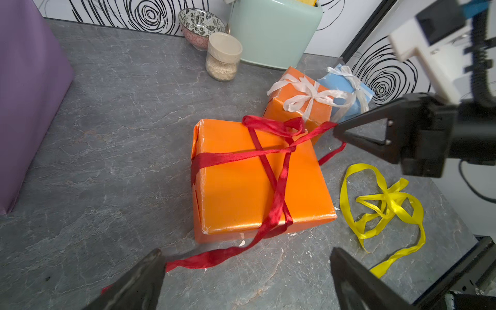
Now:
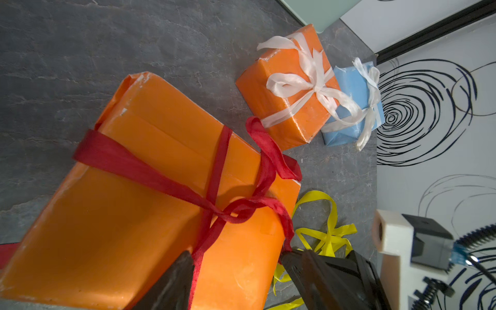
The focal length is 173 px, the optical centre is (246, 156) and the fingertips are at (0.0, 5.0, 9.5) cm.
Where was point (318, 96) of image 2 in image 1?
[317, 99]
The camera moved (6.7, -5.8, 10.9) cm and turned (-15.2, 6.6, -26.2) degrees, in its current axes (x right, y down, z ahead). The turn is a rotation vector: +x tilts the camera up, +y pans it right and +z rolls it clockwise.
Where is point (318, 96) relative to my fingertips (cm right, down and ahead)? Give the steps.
Same point in image 1: (317, 99)
Lens distortion: small, but non-square pixels can throw off triangulation
Estimated depth ≈ 26.7 cm
Right of the camera ≈ 11.1 cm
Down from the camera ≈ -8.7 cm
Offset = (right, down, depth) − fingertips = (11.1, -8.7, 26.7) − (0.0, 5.0, 9.5) = (11.1, -13.7, 17.2) cm
Between the fingers? no
